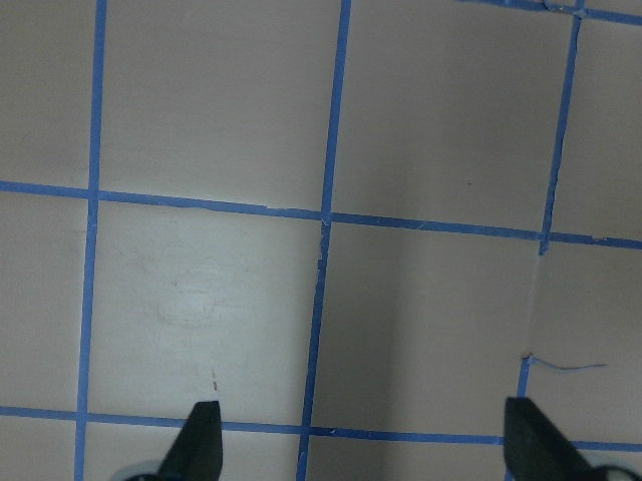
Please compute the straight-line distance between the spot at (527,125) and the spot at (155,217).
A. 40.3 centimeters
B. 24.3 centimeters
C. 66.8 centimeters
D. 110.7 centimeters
A
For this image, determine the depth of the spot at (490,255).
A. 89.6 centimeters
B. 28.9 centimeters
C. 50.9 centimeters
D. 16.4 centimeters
C
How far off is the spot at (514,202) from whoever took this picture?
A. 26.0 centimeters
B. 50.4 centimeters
B
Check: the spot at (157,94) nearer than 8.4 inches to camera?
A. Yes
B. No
B
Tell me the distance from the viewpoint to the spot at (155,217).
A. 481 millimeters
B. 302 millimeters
A
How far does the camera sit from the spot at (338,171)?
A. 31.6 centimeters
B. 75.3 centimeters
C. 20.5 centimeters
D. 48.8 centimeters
D
